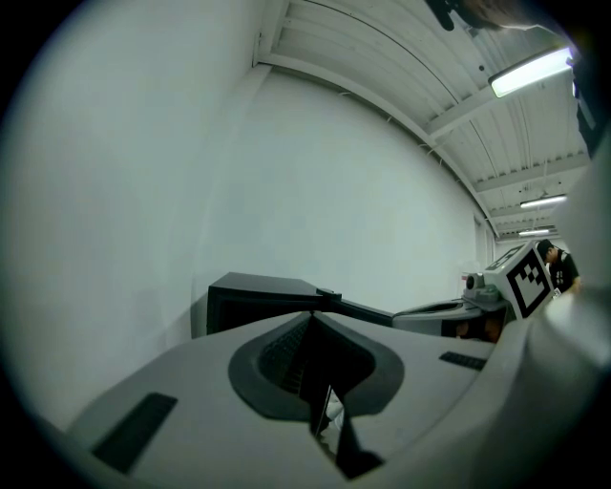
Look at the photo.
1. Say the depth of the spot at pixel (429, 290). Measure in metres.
approx. 1.177 metres
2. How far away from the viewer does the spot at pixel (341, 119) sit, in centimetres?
approx. 97.0 centimetres
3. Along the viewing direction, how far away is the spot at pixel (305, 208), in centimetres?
approx. 81.5 centimetres
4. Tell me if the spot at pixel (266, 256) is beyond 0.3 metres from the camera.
yep
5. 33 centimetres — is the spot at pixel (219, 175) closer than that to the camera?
nope
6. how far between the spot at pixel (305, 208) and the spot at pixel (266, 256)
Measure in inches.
approx. 13.5 inches
